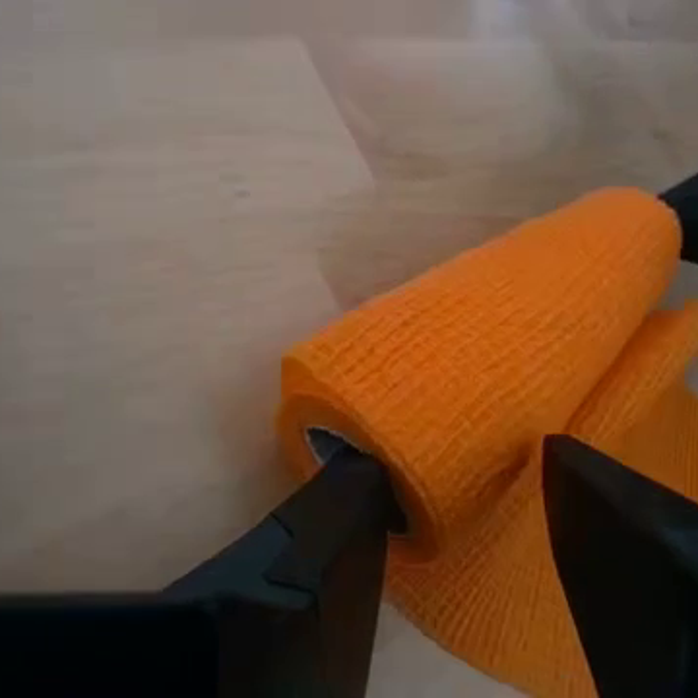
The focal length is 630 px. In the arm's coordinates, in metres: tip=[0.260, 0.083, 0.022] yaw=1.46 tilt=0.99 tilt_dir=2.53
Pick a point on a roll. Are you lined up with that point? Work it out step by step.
Roll: at (474, 379)
Spot straight below the gripper: (467, 463)
Gap right in the picture ≈ -0.005 m
Gap up in the picture ≈ 0.011 m
Picture right, in the arm's axes = (cos(yaw), sin(yaw)) = (cos(1.46), sin(1.46)) = (0.111, 0.994)
Picture up, in the arm's axes = (-sin(yaw), cos(yaw)) = (-0.994, 0.111)
Move = gap right × picture right + gap up × picture up = -0.005 × (0.111, 0.994) + 0.011 × (-0.994, 0.111) = (-0.011, -0.004) m
Target = tip + move = (0.260, 0.083) + (-0.011, -0.004) = (0.249, 0.079) m
Length of the move = √((-0.011)² + (-0.004)²) = 0.012 m
Lined up (within 0.02 m)? 0.012 < 0.02, so yes
